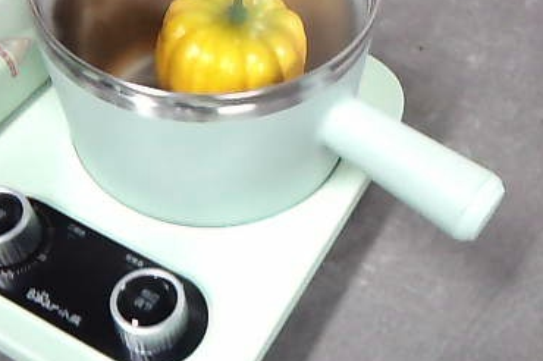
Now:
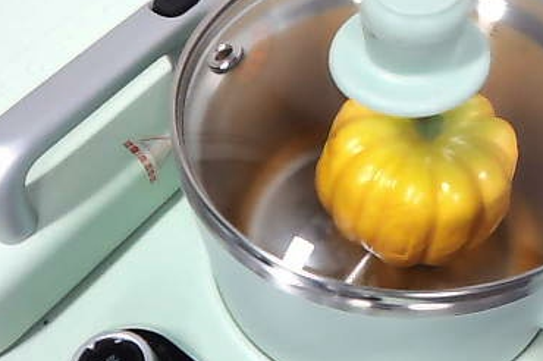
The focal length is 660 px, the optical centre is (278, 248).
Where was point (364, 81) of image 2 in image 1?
out of view
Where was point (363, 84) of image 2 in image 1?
out of view
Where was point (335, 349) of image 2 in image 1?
[176, 172]
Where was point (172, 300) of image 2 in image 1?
[41, 172]
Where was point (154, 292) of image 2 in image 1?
[25, 168]
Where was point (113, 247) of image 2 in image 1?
out of view
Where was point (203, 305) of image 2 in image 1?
[69, 174]
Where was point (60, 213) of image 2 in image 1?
out of view
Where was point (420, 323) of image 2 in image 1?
[231, 128]
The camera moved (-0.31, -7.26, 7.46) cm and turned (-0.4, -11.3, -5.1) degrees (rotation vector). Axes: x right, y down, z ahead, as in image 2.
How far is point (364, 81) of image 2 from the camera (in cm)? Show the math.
Same point in image 1: out of view, so can't triangulate
Estimated depth ≈ 19.9 cm
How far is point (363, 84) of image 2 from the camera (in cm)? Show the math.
Same point in image 1: out of view, so can't triangulate
Estimated depth ≈ 19.9 cm
